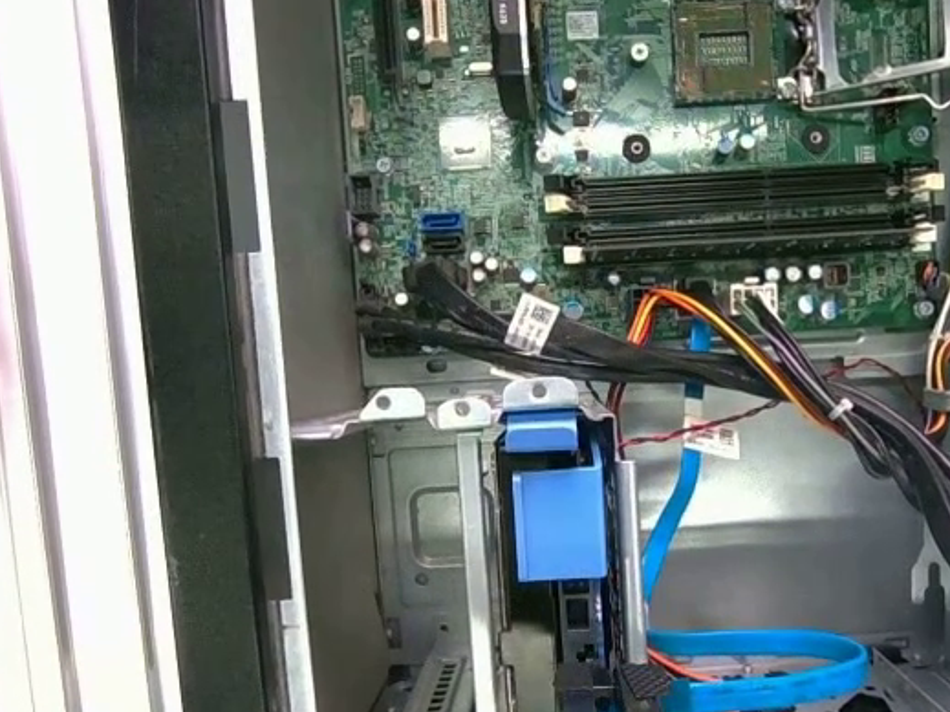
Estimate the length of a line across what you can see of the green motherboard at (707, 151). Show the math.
Real size ≈ 24.7 cm
Opposite edges: (346, 151), (932, 151)
Size in the image = 932 - 346 = 586 px
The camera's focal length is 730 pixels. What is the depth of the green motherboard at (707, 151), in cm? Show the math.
Depth = focal length · real size / size in the image = 730 · 24.7 / 586 = 30.8 cm
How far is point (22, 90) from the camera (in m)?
0.319
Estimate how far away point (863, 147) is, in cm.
30.5
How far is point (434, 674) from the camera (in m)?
0.307
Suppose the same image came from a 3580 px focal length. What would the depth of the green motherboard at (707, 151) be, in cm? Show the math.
Depth = focal length · real size / size in the image = 3580 · 24.7 / 586 = 150.9 cm
